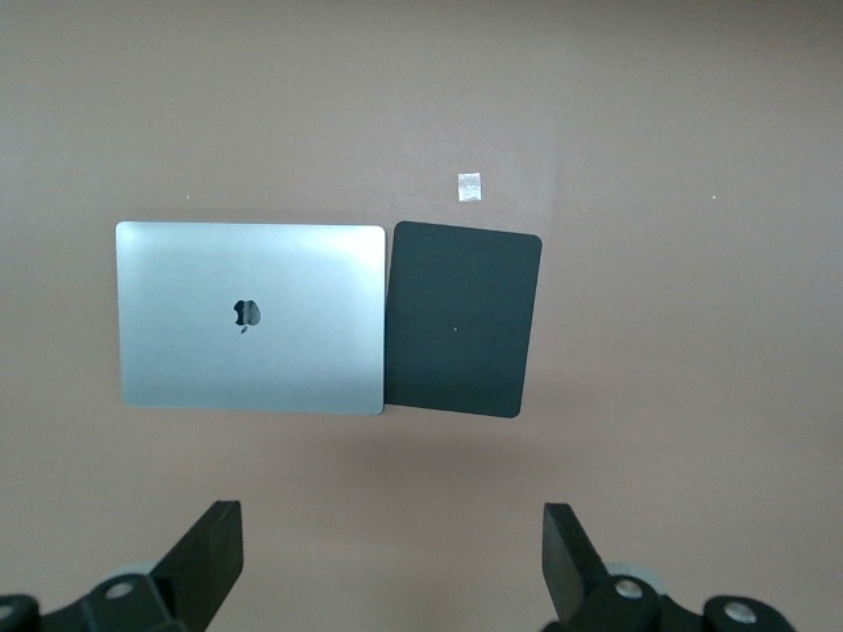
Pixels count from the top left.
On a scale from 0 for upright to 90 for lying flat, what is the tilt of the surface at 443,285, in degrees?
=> 90
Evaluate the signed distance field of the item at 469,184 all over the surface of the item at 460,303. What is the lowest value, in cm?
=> 2.7
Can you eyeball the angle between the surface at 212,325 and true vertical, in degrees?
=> 89
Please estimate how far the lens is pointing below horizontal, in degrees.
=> 83
